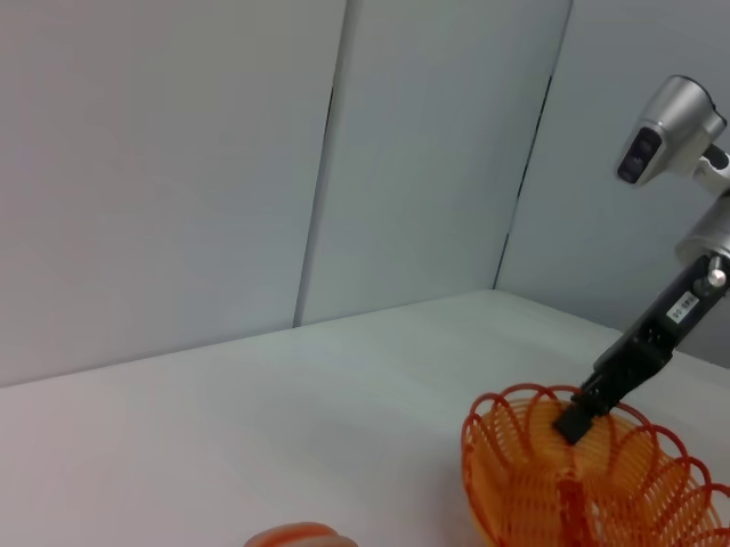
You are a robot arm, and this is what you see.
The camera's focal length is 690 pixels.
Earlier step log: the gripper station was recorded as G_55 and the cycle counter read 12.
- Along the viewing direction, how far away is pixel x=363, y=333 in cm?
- 65.8 cm.
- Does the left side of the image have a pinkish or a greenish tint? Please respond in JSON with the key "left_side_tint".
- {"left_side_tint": "pinkish"}
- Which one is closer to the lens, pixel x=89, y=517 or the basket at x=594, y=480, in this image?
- Pixel x=89, y=517.
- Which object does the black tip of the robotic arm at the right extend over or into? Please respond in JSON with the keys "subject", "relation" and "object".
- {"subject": "black tip of the robotic arm", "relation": "over or in", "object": "orange basket"}
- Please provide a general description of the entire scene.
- A silver and black robotic arm reaches in from the right towards an orange woven basket with a looped rim, which rests on a white surface. Plain, pale panels stand behind the surface, and a rounded orange and pale object is partly visible at the bottom edge of the image.
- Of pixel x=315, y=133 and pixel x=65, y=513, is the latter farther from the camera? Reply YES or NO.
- NO.
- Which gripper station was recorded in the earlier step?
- The recorded gripper station was G_55.
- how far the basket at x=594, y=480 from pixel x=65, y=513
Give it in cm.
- 28.5 cm.
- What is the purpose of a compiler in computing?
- A compiler translates source code written in a programming language into another form, such as machine code, that a computer can execute.
